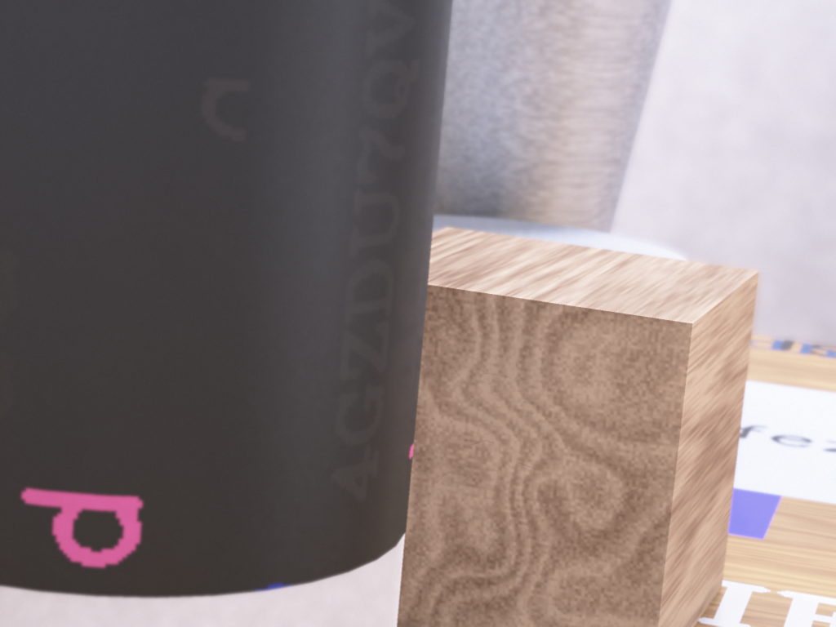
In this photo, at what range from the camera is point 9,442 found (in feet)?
0.602

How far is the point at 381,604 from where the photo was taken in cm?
20.6

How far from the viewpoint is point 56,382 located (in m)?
0.182

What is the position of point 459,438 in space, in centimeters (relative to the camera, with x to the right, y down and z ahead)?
(0.6, 1.7, 28.9)

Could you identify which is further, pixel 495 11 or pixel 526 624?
pixel 495 11

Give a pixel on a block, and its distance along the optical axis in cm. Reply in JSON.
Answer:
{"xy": [573, 435], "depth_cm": 28.3}

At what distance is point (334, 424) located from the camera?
193mm

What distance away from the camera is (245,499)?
0.188 metres

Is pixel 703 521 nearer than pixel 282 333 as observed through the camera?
No

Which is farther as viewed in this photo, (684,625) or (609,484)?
(684,625)

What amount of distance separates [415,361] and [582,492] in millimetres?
84

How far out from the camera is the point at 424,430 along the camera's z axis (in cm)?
29.0

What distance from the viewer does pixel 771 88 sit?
101.39 inches

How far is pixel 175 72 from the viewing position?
6.98 inches

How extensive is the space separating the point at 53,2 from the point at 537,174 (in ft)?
1.041

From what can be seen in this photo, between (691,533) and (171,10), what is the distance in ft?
0.485

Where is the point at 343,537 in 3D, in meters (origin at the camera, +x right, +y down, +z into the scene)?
(-0.007, 0.021, 0.197)
